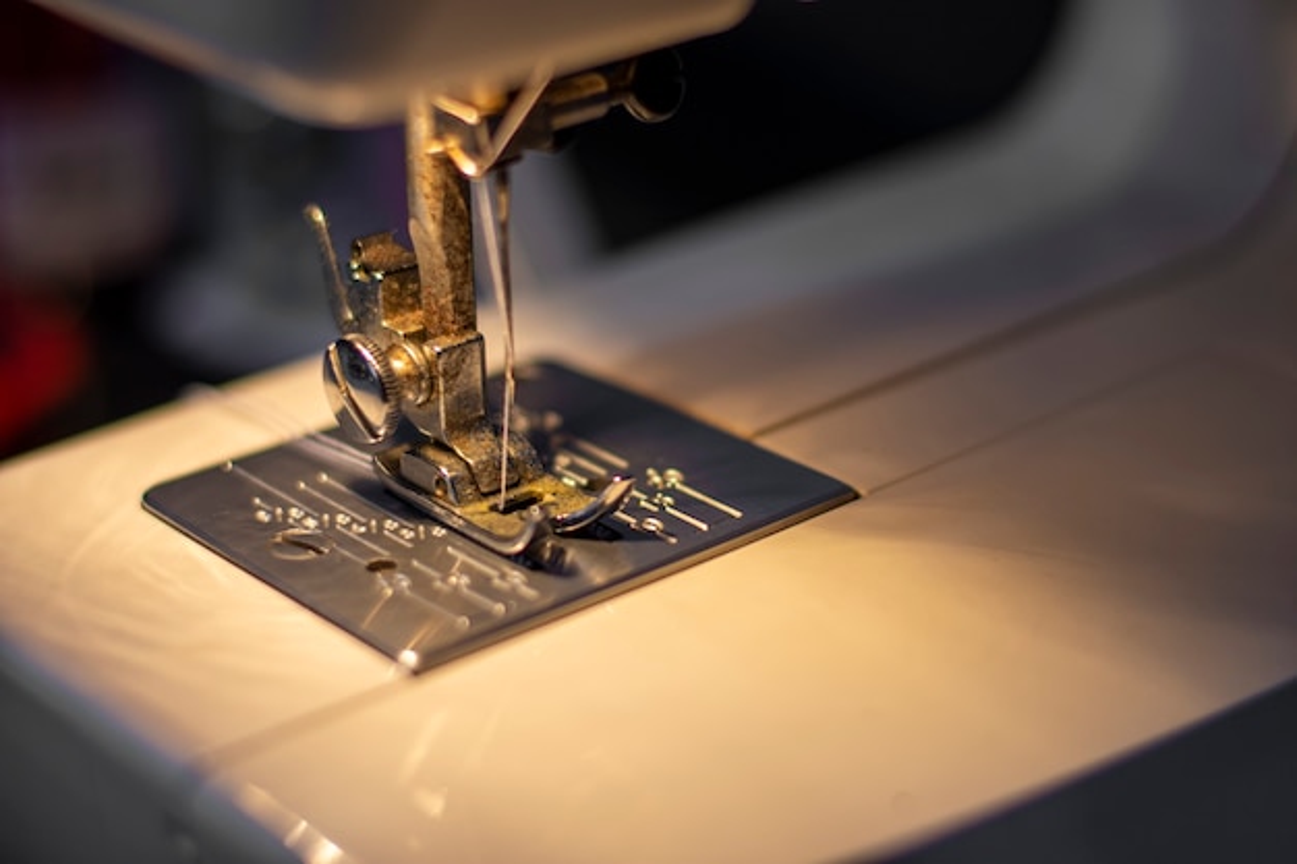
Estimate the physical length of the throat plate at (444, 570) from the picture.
8.3 cm

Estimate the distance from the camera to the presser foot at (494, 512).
37.5 cm

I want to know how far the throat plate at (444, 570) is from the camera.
36.7 cm

